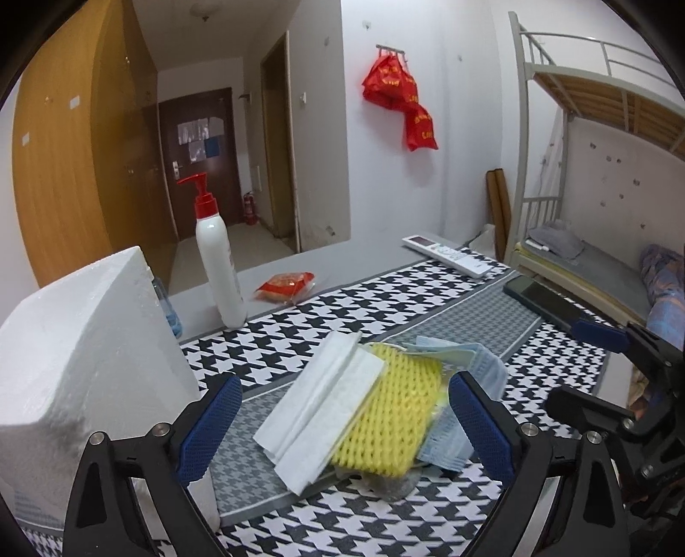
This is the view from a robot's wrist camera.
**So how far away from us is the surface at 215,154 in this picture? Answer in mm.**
2859 mm.

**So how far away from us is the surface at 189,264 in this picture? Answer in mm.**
2405 mm.

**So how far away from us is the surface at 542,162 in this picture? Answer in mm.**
1483 mm.

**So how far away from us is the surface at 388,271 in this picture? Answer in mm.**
438 mm.

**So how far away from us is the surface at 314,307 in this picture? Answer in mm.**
359 mm.

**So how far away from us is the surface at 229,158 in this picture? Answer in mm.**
2992 mm.

